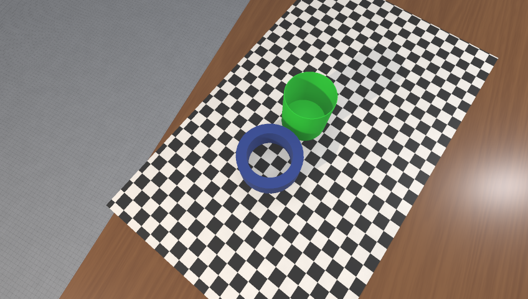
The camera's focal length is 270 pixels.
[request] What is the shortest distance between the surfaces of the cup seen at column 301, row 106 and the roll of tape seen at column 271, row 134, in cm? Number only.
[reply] 0.8
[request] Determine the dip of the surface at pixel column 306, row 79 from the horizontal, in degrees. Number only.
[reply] 90
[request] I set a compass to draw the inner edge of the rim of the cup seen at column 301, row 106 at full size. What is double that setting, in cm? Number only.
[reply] 8.2
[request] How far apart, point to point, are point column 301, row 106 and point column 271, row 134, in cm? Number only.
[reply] 10.0
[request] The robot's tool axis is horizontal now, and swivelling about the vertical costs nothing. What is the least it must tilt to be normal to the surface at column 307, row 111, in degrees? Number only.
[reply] 90
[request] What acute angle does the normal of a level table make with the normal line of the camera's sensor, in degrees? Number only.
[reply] 19
